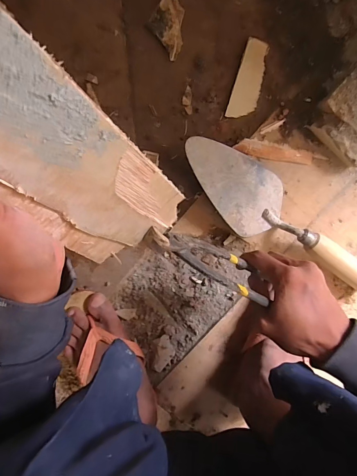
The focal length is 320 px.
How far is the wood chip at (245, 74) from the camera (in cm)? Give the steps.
Edge pixels: (261, 40), (237, 118)
True size ≈ 10.3 cm
Apparent size = √((261 − 237)² + (118 − 40)²) = 82 px
Depth = focal length × true size / apparent size = 320 × 10.3 / 82 = 40.2 cm
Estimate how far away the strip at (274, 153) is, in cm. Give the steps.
Edge pixels: (239, 142), (327, 160)
True size ≈ 12.0 cm
Apparent size = √((327 − 239)² + (160 − 142)²) = 90 px
Depth = focal length × true size / apparent size = 320 × 12.0 / 90 = 42.7 cm
